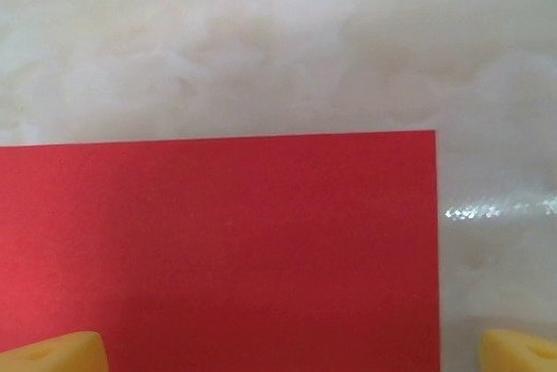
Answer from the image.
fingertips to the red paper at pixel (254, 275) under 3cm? Yes
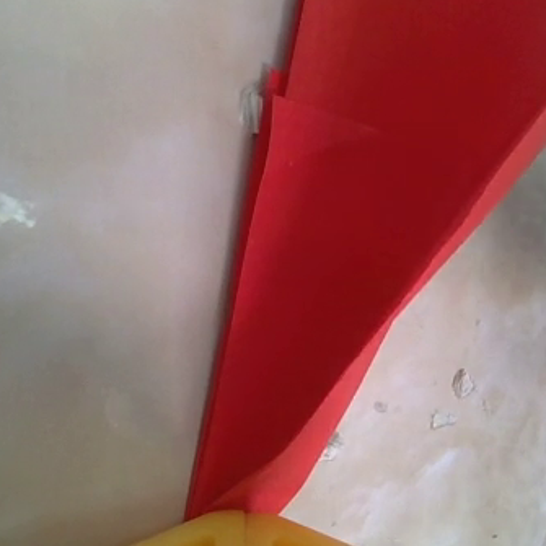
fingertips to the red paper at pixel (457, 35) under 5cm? No
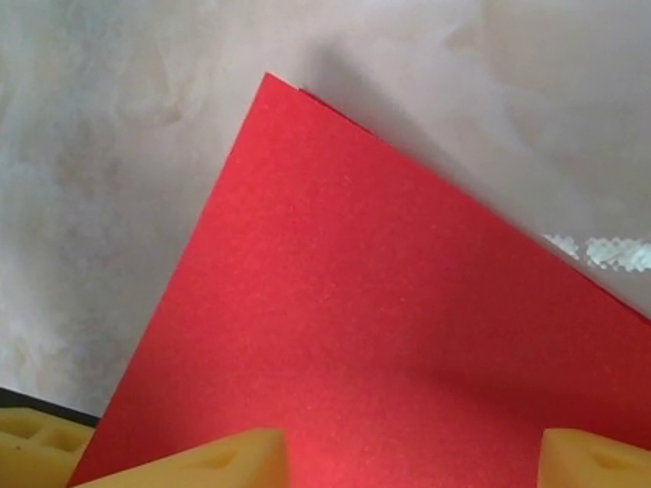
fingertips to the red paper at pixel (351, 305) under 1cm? No
